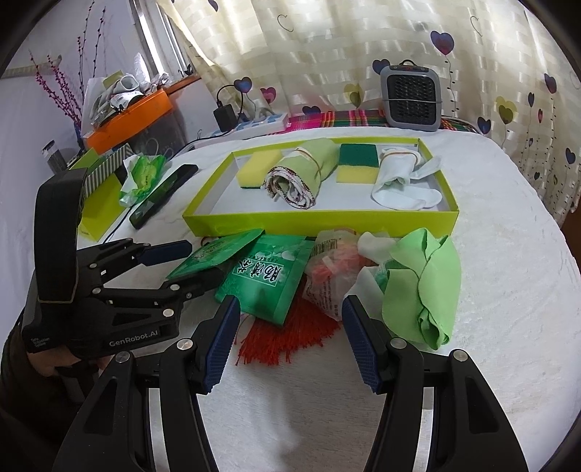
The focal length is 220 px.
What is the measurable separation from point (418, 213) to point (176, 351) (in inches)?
7.13

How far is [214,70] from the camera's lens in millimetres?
424

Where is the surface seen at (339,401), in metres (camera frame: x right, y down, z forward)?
(0.032, 0.099, 0.113)

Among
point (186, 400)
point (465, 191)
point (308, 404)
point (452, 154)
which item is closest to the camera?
point (186, 400)

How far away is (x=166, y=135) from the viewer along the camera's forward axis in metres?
0.56

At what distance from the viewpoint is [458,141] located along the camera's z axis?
0.899 feet

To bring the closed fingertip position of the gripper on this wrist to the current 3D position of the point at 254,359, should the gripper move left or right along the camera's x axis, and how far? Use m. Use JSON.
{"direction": "left", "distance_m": 0.026}

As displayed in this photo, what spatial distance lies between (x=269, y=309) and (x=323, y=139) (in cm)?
21.5

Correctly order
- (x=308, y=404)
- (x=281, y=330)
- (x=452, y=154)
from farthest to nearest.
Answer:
(x=452, y=154), (x=281, y=330), (x=308, y=404)

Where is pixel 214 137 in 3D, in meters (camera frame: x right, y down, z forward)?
(-0.193, -0.272, 0.506)

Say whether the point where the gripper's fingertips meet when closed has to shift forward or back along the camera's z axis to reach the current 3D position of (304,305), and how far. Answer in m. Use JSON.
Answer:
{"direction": "forward", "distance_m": 0.033}

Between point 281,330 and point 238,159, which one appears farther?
point 238,159

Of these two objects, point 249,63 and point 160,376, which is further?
point 249,63

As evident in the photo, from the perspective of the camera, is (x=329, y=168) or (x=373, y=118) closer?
(x=329, y=168)

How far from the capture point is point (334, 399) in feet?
0.38

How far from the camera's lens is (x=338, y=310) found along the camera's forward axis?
0.14 meters

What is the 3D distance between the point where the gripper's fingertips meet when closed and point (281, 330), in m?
0.04

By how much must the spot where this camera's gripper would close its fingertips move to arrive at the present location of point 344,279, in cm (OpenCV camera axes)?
(3.6, -1.2, 1.5)

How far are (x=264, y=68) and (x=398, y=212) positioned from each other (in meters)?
0.52

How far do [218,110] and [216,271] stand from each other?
476mm

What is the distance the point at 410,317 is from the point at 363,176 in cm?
17.9

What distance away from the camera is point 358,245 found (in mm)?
153

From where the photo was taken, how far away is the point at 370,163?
0.728 feet

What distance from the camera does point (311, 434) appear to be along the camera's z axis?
10.1 centimetres

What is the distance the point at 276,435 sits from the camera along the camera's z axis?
10.4 centimetres

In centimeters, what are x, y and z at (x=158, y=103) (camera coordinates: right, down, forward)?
(-36.1, -38.9, 45.0)

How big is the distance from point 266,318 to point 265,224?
87mm
